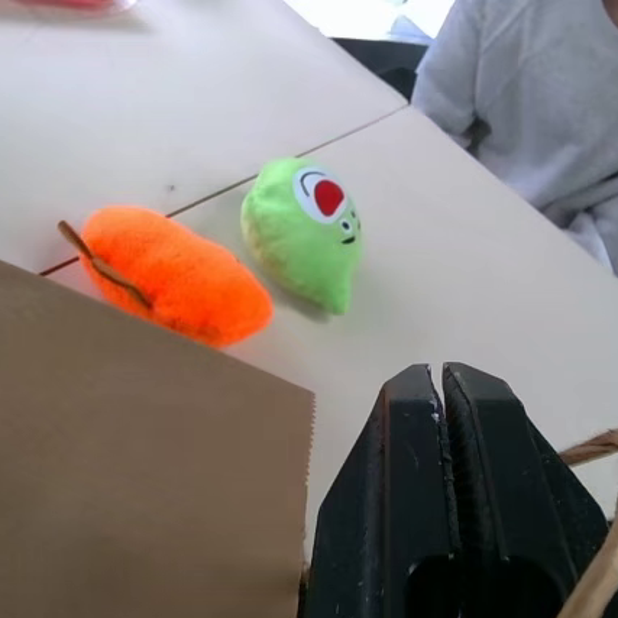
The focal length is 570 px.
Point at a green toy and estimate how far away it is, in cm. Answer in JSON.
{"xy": [300, 220], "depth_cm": 31.1}
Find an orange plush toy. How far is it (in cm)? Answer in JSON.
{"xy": [152, 268], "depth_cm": 24.6}
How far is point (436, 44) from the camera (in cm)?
77.0
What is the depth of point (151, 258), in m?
0.25
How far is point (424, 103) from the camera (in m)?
0.80
